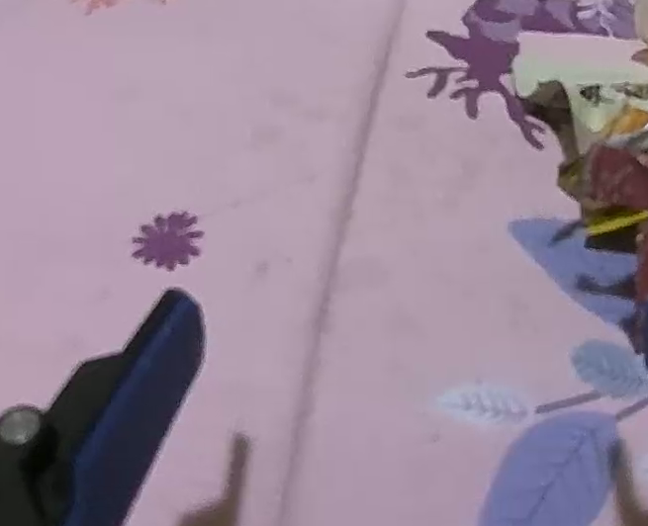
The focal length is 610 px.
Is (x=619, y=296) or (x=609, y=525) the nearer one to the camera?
(x=609, y=525)

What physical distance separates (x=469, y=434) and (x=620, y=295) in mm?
67

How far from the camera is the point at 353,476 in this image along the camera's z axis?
0.469 ft

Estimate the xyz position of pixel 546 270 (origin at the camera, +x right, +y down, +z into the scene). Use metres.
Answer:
(0.068, 0.004, 0.180)

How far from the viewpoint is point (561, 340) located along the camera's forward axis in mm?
162

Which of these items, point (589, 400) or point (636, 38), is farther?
point (636, 38)

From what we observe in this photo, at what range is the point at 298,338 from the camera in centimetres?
17.1

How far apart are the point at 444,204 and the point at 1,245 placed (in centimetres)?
16.0

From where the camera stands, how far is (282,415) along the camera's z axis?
155 mm

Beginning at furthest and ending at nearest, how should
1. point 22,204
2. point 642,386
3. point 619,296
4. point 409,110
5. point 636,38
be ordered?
point 636,38 > point 409,110 > point 22,204 > point 619,296 > point 642,386

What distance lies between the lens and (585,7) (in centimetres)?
31.7

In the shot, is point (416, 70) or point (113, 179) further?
point (416, 70)

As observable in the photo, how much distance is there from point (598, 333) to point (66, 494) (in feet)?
0.47

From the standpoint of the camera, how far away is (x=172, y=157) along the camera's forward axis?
23.2 centimetres

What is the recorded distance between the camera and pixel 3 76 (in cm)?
29.1

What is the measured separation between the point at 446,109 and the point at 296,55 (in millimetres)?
86

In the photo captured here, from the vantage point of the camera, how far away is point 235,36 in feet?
1.00

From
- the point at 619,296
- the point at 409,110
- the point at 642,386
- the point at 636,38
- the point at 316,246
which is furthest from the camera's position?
the point at 636,38

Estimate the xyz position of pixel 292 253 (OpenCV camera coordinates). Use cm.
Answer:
(-1.0, -0.3, 19.3)

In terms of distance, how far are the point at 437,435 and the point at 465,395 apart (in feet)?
0.05

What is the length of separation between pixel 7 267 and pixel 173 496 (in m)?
0.10

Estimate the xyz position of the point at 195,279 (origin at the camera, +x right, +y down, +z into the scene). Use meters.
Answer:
(-0.040, 0.006, 0.188)

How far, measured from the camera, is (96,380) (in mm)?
93
